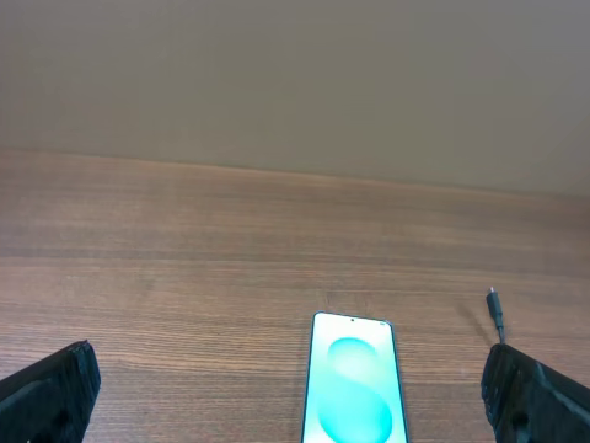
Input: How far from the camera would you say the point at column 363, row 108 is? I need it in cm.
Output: 58.5 centimetres.
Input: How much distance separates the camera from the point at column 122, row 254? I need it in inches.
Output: 15.8 inches.
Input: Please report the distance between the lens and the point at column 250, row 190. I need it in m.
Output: 0.559 metres.
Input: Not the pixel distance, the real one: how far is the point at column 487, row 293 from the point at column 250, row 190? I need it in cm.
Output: 32.4 centimetres.
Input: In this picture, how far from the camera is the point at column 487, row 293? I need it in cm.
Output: 41.1 centimetres.
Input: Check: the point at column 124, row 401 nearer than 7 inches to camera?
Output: No.
